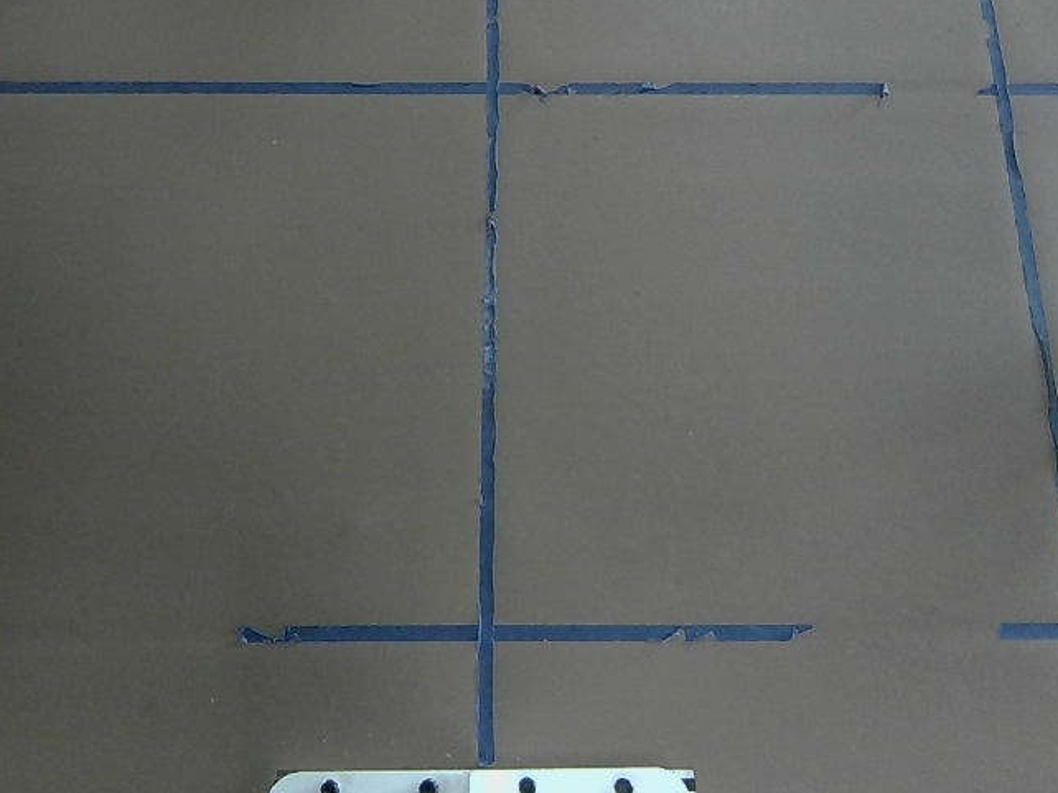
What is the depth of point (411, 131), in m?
0.888
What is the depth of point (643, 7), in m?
0.928
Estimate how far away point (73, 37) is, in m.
0.908
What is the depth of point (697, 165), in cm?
87.5
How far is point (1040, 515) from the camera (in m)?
0.787
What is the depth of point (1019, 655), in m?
0.757
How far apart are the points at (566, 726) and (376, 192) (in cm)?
39.2
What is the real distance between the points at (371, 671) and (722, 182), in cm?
42.5
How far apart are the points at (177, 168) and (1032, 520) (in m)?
0.661
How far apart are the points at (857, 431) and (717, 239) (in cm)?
16.8
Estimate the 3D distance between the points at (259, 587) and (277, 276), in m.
0.218
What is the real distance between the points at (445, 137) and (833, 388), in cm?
34.0
